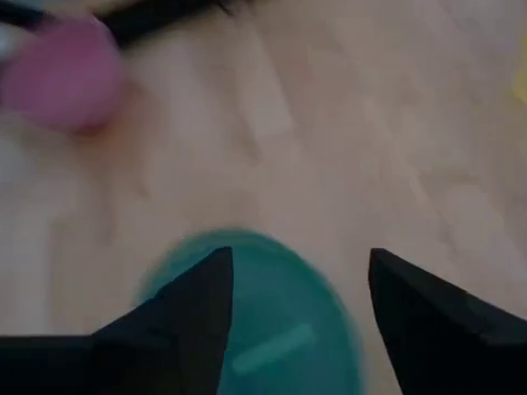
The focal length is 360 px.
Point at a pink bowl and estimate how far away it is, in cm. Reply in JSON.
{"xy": [57, 83], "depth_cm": 42.0}
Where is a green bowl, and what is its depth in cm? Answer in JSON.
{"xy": [292, 369], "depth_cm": 27.0}
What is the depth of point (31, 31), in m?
0.444
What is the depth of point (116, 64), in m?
0.409
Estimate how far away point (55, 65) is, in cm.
43.8
